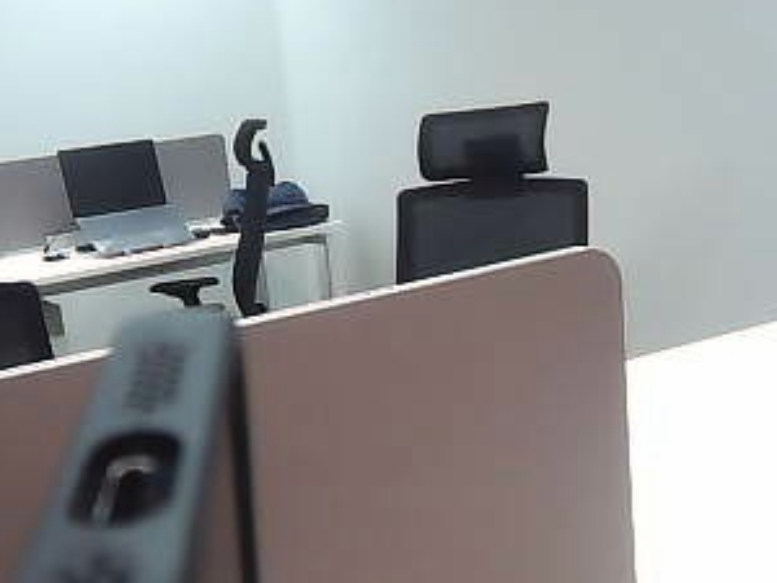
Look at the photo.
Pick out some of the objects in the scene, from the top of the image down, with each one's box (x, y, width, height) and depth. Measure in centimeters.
- black office chair: [396, 101, 192, 181], 266.9 cm
- black office chair: [150, 119, 125, 197], 404.2 cm
- silver laptop: [57, 140, 137, 117], 447.6 cm
- black computer monitor: [57, 140, 109, 78], 445.7 cm

